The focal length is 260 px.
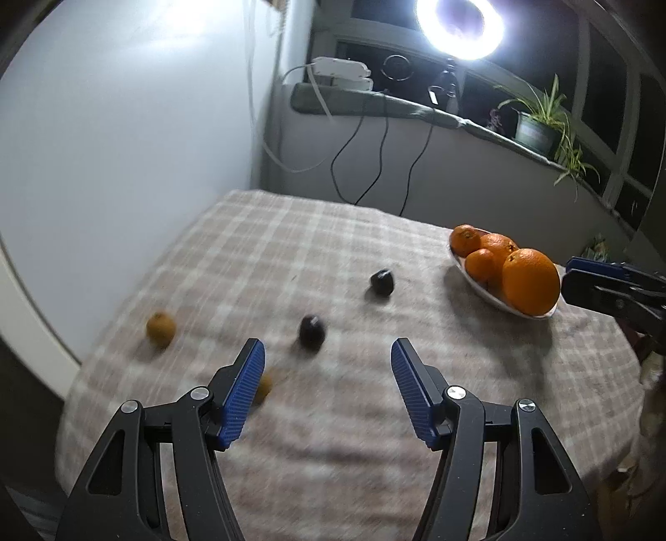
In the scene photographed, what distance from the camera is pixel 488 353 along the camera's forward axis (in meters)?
0.206

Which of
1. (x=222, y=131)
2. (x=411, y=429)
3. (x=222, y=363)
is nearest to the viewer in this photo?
(x=411, y=429)

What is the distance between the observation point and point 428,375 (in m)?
0.085

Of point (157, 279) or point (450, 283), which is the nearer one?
point (157, 279)

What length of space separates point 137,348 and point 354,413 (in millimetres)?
177

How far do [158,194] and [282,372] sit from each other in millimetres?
248

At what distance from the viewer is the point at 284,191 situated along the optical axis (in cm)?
66.3

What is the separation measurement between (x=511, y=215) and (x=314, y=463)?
0.807m

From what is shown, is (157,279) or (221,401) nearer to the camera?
(221,401)

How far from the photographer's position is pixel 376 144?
0.548 metres

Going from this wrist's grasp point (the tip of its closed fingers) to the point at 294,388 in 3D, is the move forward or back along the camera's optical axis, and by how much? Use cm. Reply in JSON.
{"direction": "forward", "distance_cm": 3.6}

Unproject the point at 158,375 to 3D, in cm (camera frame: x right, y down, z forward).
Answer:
(-12.6, 7.3, 15.0)

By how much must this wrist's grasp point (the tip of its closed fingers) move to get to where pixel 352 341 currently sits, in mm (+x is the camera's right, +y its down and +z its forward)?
(20, 18, 75)

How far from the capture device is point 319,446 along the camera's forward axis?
13.5 cm

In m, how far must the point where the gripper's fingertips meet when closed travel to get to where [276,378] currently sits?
0.065

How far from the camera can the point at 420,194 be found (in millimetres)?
629

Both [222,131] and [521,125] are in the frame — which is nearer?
[222,131]

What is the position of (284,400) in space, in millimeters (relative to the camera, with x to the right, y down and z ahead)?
(-30, 84, 157)

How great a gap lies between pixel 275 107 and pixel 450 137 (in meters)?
0.439

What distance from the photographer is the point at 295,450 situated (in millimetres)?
130

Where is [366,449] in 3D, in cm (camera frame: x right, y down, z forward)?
(2.4, 11.0, 13.5)

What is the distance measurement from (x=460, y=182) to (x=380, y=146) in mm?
239

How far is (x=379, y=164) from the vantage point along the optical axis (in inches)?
22.79

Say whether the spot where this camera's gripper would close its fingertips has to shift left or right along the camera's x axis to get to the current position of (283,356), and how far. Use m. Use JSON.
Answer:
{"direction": "left", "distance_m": 0.034}

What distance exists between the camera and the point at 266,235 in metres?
0.304

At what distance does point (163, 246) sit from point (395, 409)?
31.2 centimetres

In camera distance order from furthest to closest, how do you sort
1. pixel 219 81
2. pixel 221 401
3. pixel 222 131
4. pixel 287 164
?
pixel 287 164 → pixel 222 131 → pixel 219 81 → pixel 221 401
